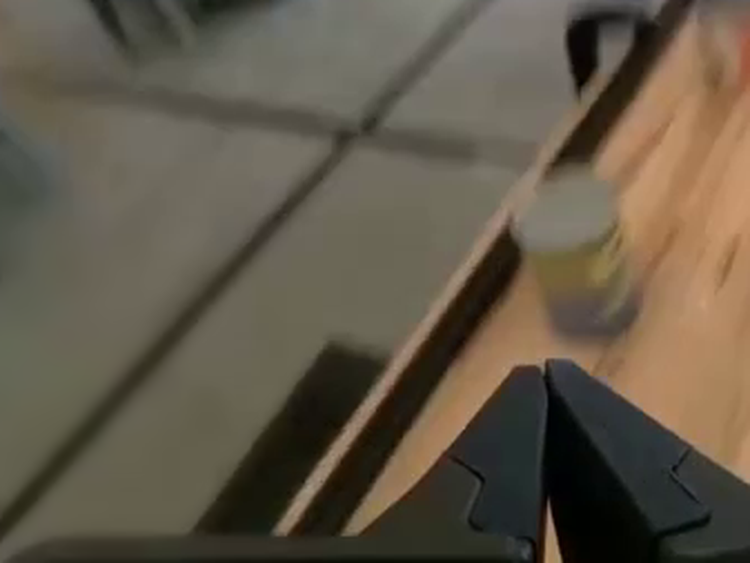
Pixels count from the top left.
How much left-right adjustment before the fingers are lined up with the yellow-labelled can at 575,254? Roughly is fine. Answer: Right 5 cm.
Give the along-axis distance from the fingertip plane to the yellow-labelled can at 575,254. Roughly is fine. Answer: 31 cm.
